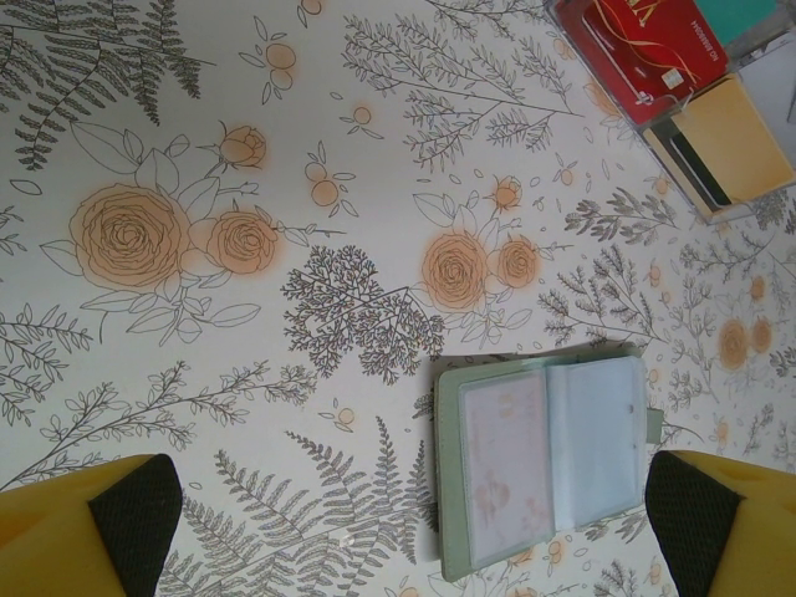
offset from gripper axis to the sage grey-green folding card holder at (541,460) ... Right by 7.4 centimeters and down by 12.4 centimeters
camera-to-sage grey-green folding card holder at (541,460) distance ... 26.6 centimeters
